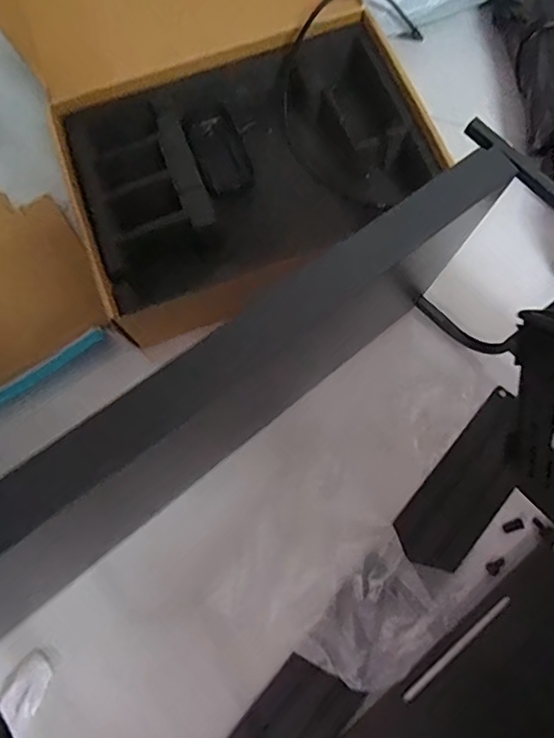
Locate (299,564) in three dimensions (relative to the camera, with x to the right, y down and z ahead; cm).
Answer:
(2.1, 16.1, 45.6)

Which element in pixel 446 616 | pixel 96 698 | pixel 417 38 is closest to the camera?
pixel 446 616

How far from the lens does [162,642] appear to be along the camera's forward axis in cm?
51.9

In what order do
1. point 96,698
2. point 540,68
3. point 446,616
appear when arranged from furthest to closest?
point 540,68
point 96,698
point 446,616

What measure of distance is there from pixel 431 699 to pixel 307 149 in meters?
0.572

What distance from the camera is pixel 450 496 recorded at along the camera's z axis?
25.28 inches

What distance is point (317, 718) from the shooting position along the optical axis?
1.548ft

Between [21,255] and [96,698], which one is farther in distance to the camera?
[21,255]

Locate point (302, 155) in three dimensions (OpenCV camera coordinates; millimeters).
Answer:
(31, -243, 622)

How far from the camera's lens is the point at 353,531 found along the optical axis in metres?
0.459

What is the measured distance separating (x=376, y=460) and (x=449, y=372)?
0.114m

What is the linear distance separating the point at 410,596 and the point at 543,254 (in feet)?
1.249

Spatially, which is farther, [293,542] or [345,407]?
[345,407]

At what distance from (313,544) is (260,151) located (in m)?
0.434

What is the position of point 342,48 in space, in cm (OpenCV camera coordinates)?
(7.6, -36.1, 60.9)

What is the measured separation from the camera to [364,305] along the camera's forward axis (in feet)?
1.731

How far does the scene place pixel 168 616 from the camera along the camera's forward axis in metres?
0.523

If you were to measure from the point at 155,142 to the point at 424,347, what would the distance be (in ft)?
1.140

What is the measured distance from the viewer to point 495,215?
0.580 meters

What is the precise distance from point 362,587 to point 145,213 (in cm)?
40.4

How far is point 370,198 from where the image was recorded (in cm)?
58.3

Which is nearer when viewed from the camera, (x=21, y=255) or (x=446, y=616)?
(x=446, y=616)

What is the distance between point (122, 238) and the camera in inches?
21.88
